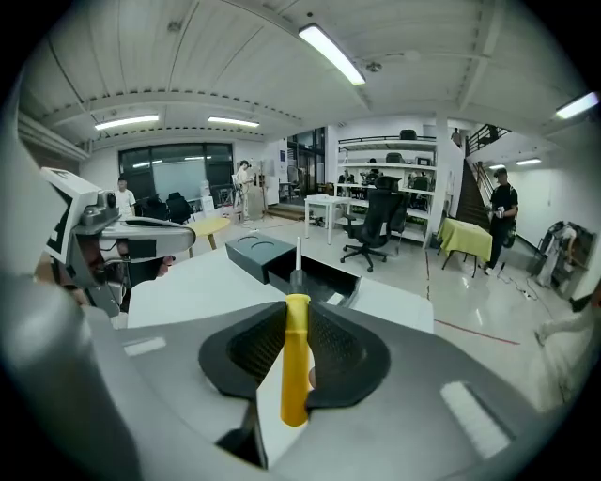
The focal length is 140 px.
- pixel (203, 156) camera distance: 12.9 ft
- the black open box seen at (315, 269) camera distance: 1.4 ft
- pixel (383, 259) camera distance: 6.1 ft
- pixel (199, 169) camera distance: 13.1 ft
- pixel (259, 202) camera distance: 14.5 ft
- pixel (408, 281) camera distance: 4.7 ft
